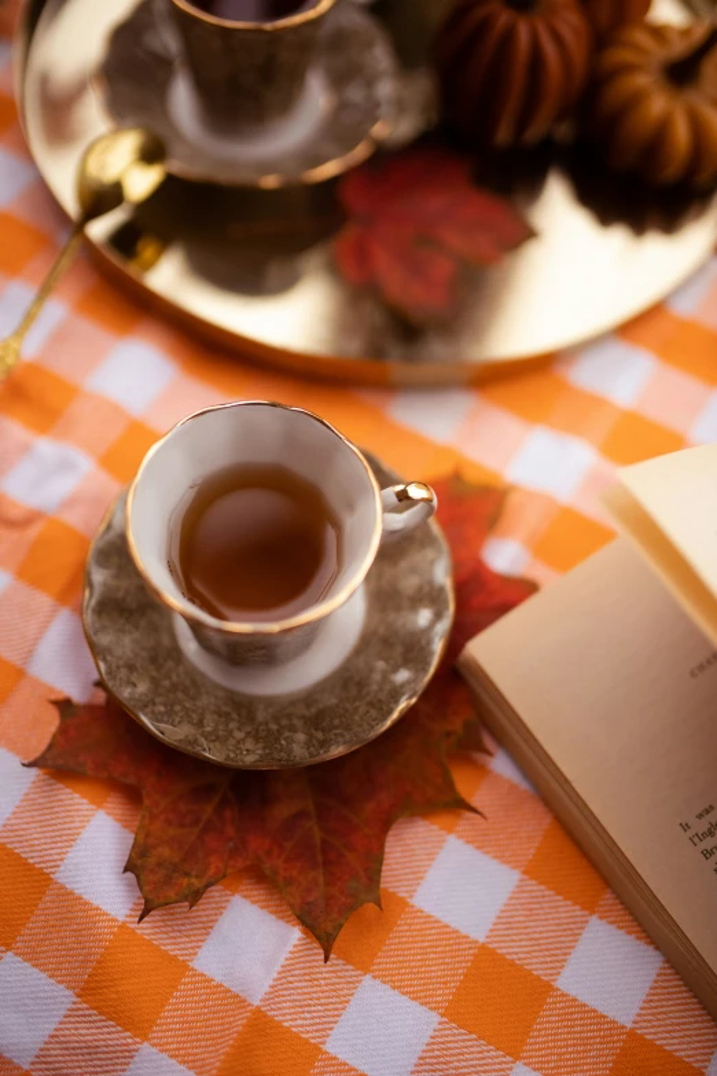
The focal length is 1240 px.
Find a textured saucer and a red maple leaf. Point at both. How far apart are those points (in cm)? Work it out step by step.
Textured saucer: at (285, 719), depth ≈ 43.6 cm
Red maple leaf: at (312, 800), depth ≈ 44.5 cm
Difference across the image ≈ 3.2 cm
Depth difference = 44.5 − 43.6 = 0.9 cm
Straight-line distance = √(difference across the image² + depth difference²) = √(3.2² + 0.9²) = 3.3 cm
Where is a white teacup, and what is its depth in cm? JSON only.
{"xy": [311, 463], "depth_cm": 43.9}
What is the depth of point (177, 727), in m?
0.428
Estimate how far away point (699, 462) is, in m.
0.415
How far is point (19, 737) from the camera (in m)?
0.457
